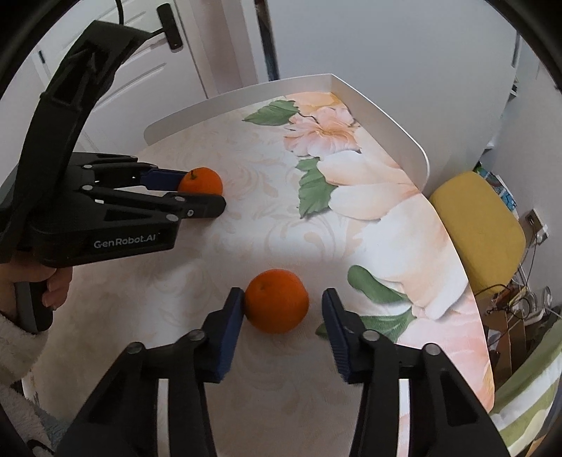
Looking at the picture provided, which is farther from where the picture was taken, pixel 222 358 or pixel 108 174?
pixel 108 174

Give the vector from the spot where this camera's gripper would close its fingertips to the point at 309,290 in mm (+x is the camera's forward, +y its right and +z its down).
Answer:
(4, 17, -5)

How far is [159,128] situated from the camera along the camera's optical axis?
0.23 meters

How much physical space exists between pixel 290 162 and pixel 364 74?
0.29 meters

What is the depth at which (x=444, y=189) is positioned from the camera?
1.755ft

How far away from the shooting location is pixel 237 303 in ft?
0.34

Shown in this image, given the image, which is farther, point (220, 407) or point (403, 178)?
point (403, 178)

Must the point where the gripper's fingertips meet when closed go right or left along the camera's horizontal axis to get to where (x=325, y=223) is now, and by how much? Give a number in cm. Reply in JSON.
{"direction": "right", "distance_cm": 3.1}

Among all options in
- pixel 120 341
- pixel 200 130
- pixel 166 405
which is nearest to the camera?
pixel 166 405

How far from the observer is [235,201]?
6.92 inches

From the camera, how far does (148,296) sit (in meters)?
0.14

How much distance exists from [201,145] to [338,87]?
186 millimetres

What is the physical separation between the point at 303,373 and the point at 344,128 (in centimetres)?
23.0

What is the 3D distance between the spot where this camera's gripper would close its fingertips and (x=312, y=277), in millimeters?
24

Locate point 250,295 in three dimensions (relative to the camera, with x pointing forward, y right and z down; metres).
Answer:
(0.110, -0.016, 0.029)

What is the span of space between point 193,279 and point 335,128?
0.20 metres

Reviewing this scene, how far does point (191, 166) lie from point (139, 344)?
0.632 ft

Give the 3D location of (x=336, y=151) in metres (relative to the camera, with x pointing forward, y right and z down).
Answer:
(0.189, 0.053, -0.084)

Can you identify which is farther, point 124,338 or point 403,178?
point 403,178

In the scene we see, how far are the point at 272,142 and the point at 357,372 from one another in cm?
21.3

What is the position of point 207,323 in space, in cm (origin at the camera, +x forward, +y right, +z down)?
(8.7, -3.3, 3.7)

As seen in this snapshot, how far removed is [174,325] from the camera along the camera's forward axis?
0.13 metres

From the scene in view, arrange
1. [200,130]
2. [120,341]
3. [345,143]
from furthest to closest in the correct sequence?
[200,130], [345,143], [120,341]

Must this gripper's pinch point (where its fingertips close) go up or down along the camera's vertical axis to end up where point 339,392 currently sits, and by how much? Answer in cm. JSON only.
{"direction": "down", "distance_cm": 5.2}

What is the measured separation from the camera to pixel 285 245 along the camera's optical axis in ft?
0.49

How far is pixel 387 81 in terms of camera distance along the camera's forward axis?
0.30 meters

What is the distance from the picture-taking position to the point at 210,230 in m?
0.17
